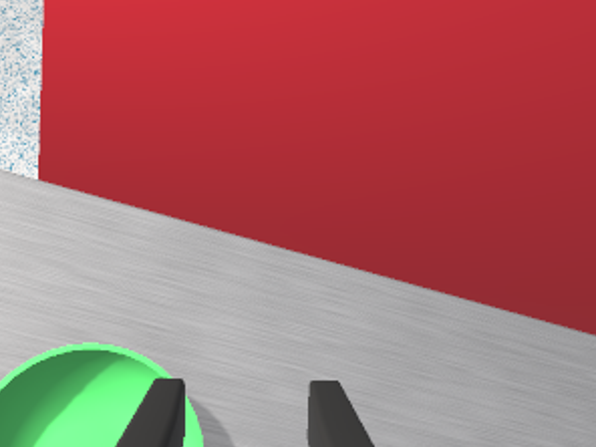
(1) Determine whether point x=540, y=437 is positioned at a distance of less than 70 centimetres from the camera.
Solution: yes
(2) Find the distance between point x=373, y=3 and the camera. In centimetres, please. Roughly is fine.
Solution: approx. 71 centimetres
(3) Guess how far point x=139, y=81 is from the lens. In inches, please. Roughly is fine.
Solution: approx. 34 inches
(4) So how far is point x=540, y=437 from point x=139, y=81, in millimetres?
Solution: approx. 638 millimetres
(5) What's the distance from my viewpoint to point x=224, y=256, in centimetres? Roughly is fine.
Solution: approx. 42 centimetres
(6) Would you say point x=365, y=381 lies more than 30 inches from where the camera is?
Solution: no
